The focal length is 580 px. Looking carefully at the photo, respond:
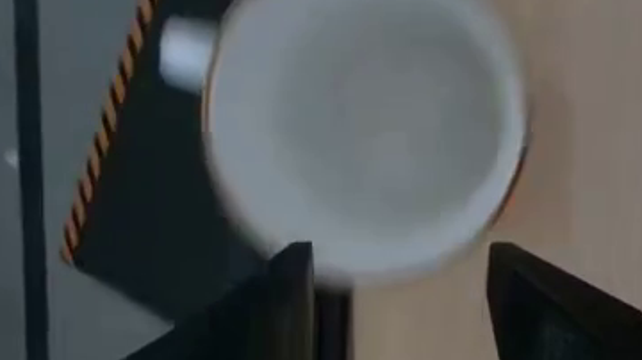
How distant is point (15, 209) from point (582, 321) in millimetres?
1575

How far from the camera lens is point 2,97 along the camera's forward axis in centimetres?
141.3

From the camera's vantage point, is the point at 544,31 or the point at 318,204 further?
the point at 544,31

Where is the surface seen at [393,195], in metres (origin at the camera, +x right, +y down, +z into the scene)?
(0.020, 0.004, 0.155)

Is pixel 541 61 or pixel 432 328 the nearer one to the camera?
pixel 541 61

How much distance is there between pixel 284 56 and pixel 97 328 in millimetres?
1417

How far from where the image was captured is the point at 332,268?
0.534 ft

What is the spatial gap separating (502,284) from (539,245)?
0.575 ft

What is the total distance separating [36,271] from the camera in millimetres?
1454

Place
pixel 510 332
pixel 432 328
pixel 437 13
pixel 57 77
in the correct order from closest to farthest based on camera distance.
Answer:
pixel 510 332 < pixel 437 13 < pixel 432 328 < pixel 57 77

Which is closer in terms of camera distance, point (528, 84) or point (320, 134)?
point (320, 134)

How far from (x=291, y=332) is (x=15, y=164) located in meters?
1.53

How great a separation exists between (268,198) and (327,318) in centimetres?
15.8

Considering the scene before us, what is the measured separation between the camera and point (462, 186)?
0.15 metres

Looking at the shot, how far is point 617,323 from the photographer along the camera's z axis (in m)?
0.07

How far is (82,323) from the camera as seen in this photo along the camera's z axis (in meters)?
1.43

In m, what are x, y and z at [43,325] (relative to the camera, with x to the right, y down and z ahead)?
(-0.681, 0.358, 1.469)

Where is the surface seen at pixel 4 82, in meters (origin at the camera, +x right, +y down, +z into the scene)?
(-0.746, -0.230, 1.406)

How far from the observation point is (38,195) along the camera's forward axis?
142.6cm

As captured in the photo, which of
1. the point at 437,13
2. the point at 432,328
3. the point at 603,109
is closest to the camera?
the point at 437,13

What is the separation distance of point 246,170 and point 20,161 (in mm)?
1445

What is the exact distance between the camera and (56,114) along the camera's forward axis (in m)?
1.39

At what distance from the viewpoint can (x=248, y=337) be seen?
0.227 feet
